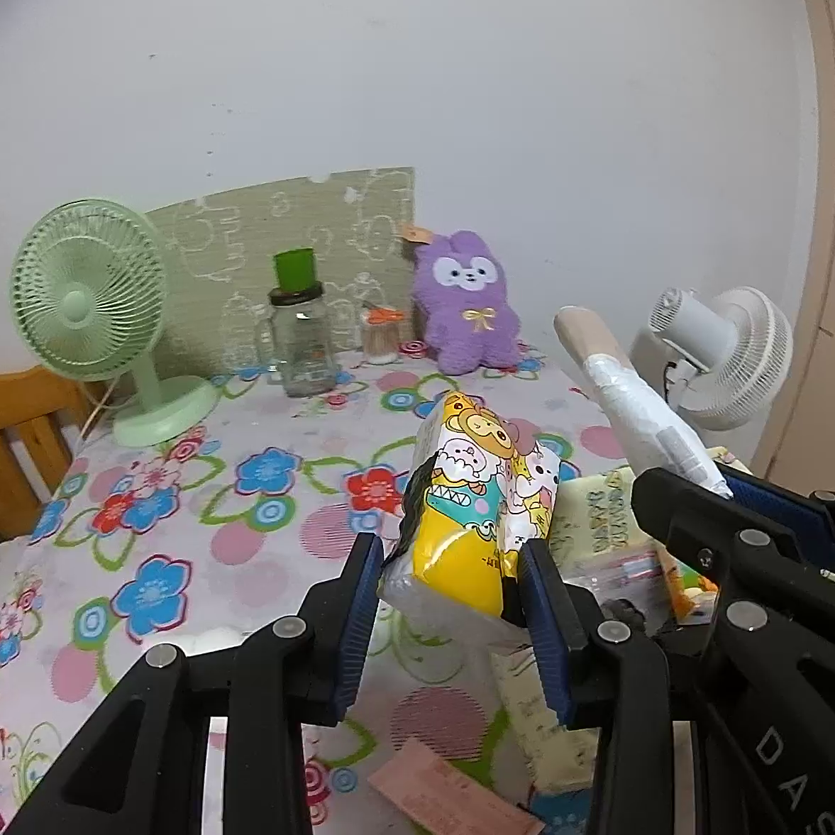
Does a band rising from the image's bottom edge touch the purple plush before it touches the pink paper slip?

no

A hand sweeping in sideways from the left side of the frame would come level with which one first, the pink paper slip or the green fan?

the green fan

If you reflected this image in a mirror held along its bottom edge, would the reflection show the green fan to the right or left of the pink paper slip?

left

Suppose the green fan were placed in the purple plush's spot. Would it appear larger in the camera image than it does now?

no

